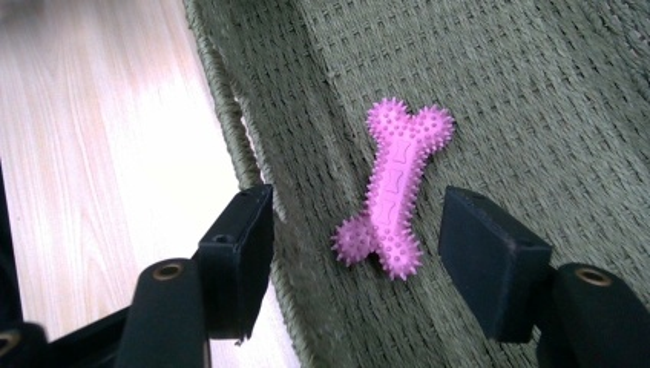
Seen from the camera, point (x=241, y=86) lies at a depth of 19.6 cm.
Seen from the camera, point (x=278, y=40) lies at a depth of 28.1 cm.
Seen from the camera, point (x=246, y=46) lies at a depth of 28.4 cm.
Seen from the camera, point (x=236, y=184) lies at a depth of 26.6 cm.
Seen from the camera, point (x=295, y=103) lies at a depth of 26.7 cm.
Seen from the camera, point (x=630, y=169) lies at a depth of 22.1 cm.
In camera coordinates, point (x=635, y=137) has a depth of 22.4 cm.
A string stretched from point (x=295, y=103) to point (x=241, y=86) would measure 7.5 cm.
